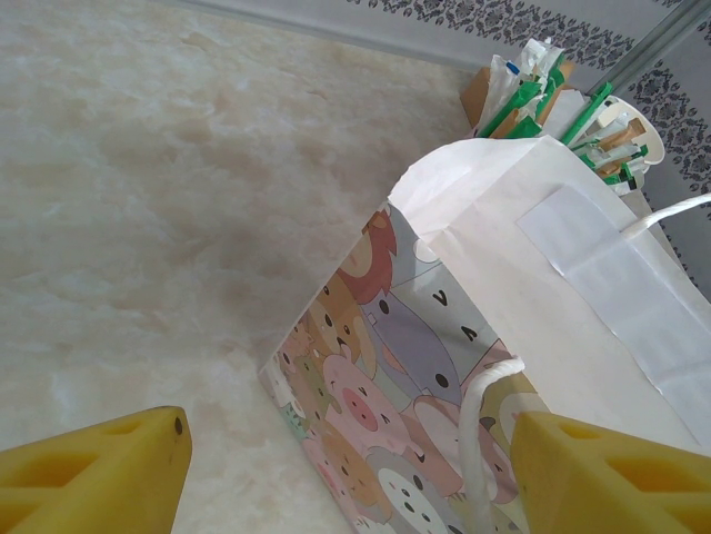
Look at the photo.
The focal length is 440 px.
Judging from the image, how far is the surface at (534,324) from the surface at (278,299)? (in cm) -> 23.3 centimeters
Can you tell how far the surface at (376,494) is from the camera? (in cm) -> 26.6 centimeters
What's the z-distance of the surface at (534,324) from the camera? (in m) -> 0.268 meters
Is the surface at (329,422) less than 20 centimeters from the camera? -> no
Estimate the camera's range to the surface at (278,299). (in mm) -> 415 millimeters
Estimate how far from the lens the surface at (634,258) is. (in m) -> 0.211 meters
